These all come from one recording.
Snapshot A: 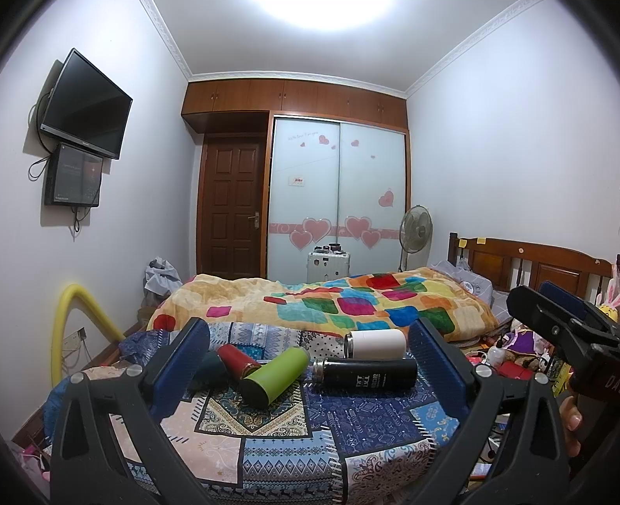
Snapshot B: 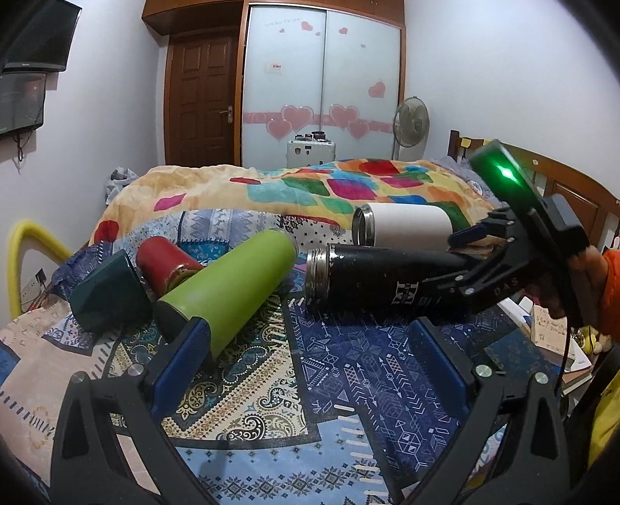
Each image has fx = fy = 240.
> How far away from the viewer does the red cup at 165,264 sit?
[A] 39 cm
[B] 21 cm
B
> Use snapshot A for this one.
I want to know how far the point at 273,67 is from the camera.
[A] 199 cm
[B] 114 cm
A
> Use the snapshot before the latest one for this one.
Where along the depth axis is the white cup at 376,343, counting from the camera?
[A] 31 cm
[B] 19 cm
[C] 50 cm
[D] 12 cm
C
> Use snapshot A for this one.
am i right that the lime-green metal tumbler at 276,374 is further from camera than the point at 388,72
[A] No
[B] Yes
A
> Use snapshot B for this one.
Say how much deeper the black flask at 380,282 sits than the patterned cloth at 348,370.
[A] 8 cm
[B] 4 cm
B
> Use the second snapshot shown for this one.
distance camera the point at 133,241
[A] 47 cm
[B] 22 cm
A
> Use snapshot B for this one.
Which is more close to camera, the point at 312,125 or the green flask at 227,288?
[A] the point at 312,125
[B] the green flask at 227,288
B
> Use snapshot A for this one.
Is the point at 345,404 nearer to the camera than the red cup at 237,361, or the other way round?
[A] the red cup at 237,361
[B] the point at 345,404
B
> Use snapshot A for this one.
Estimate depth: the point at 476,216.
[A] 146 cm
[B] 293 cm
A
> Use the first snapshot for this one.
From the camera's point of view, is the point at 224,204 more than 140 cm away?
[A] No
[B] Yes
B
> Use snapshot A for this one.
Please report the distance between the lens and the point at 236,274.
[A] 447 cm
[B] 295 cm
B
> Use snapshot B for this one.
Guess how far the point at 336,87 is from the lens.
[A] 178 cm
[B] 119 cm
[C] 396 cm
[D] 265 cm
A
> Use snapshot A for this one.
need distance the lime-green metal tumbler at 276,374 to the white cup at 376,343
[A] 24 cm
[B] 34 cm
A
